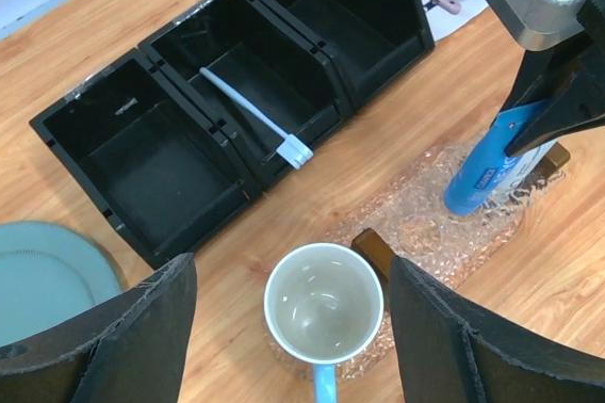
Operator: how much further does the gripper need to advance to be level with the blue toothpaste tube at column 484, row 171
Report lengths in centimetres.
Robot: 12.3 cm
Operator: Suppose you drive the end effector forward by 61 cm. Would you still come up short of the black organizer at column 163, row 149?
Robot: no
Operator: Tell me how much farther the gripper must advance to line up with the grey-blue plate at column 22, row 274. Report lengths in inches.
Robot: 5.7 in
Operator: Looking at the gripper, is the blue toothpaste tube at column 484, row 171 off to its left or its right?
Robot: right
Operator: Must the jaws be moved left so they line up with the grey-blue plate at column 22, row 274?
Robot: yes
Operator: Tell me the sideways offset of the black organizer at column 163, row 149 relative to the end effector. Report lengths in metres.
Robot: 0.138 m left
